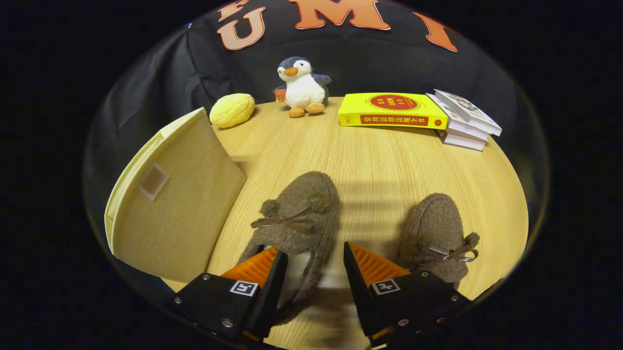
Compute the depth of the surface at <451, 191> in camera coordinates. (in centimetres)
20.5 centimetres

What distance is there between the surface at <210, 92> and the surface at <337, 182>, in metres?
0.975 metres

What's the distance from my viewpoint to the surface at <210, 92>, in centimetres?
64.2 centimetres

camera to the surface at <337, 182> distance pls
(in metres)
0.262 metres

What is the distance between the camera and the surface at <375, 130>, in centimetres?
33.5 centimetres

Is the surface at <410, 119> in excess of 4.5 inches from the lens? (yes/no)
yes

